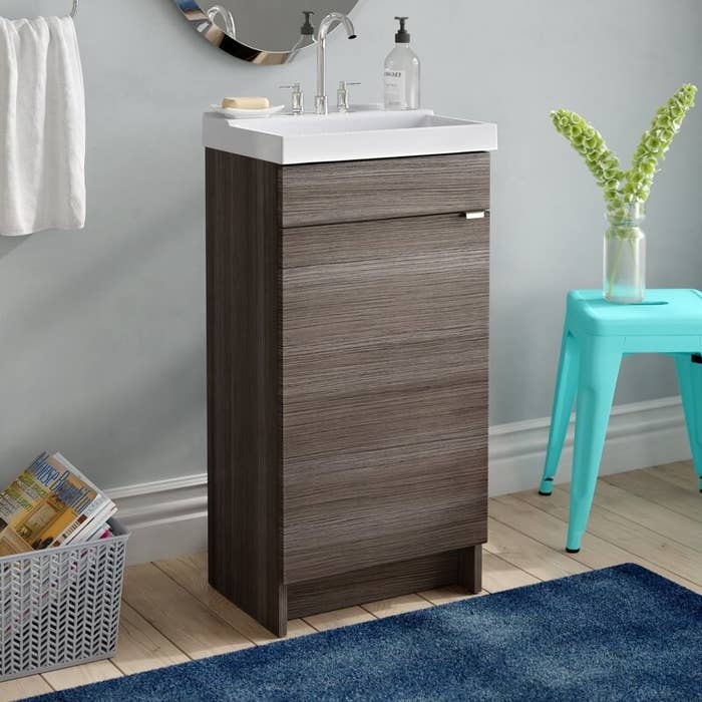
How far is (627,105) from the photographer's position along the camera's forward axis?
3.10 metres

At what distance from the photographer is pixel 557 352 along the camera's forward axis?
317 cm

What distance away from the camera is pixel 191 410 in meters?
2.71

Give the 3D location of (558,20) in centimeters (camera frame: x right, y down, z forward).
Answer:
(49, -79, 295)

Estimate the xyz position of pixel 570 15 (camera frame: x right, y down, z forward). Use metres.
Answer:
(0.52, -0.80, 2.96)

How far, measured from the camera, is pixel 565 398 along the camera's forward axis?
116 inches

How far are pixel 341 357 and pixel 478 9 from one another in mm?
1030

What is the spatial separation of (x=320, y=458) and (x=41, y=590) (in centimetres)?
55

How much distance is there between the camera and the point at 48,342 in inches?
99.4

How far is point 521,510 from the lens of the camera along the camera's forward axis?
9.88 ft

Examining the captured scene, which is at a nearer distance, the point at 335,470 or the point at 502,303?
the point at 335,470

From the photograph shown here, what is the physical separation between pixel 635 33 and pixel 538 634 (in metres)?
1.55

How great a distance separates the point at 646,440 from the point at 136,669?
163 cm

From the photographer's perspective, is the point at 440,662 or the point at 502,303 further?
the point at 502,303

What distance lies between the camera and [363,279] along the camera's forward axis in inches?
88.5

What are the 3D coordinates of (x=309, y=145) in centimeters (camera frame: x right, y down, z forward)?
(-7, -35, 212)

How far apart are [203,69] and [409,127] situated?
1.49 ft

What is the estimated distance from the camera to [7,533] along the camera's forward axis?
228 cm

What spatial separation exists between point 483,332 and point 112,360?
785 millimetres

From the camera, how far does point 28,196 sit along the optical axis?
230 cm

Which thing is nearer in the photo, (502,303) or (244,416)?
(244,416)
